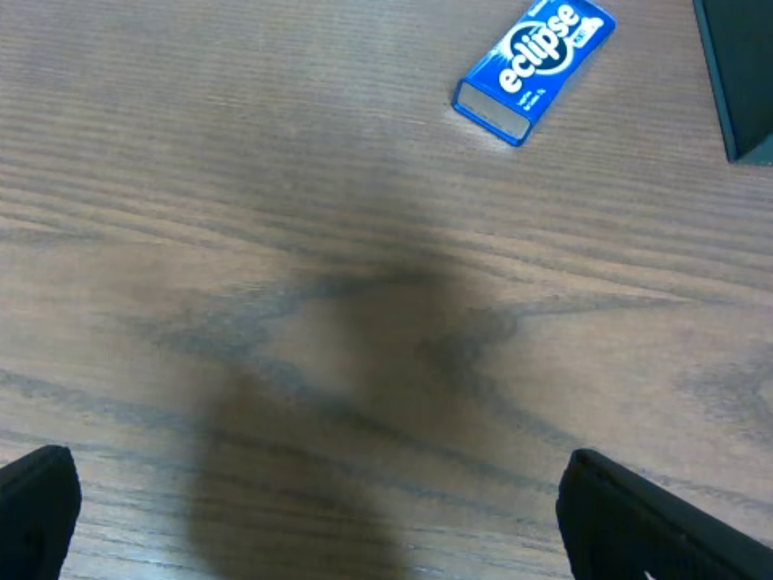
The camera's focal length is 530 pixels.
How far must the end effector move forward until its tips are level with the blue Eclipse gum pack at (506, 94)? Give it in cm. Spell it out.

Seventeen centimetres

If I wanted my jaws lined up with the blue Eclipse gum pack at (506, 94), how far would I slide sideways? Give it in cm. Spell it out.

Right: eight centimetres

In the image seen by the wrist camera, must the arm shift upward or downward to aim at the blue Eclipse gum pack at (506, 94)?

Up

